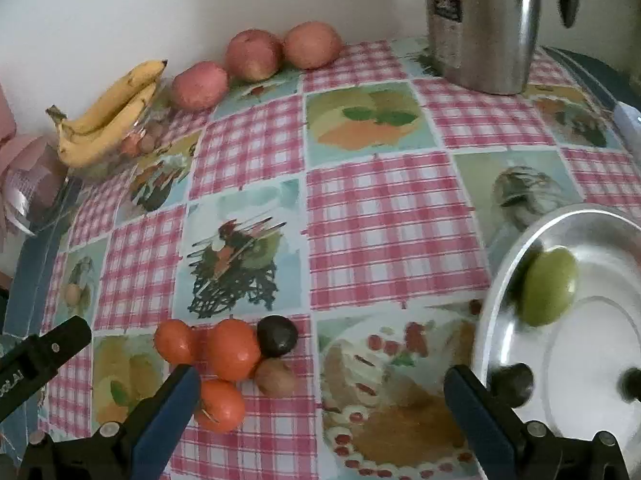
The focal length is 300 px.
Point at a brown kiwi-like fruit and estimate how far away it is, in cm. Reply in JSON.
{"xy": [275, 377], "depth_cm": 16.8}
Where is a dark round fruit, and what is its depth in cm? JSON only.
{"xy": [277, 336], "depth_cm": 18.0}
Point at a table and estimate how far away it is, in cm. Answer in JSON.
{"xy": [370, 222], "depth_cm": 21.1}
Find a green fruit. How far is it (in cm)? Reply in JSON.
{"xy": [549, 284], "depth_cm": 13.5}
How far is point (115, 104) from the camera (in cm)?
28.6
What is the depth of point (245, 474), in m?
0.169
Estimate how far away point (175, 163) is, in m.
0.298
